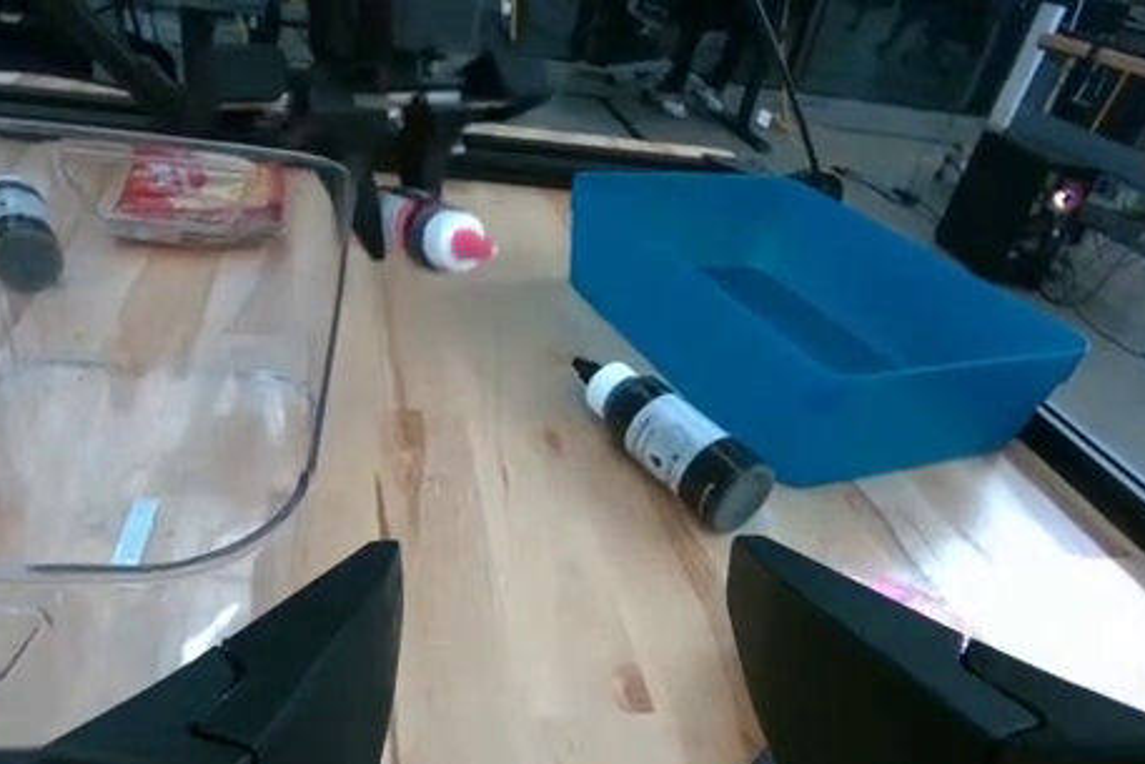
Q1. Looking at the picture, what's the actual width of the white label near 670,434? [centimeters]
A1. Around 3.3 centimeters across.

